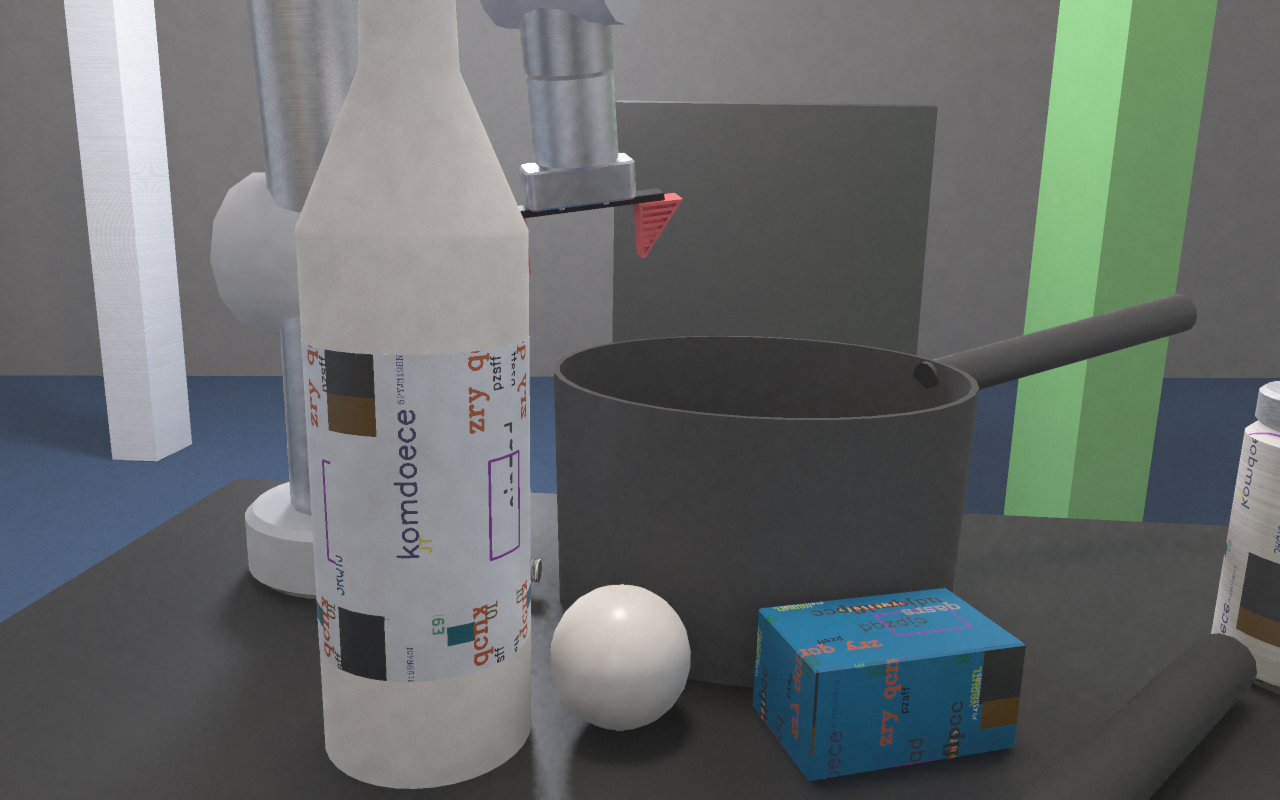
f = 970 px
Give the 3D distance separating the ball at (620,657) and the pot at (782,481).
roughly 9.3 centimetres

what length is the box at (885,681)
roughly 10.0 centimetres

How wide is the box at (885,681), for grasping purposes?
roughly 6.4 centimetres

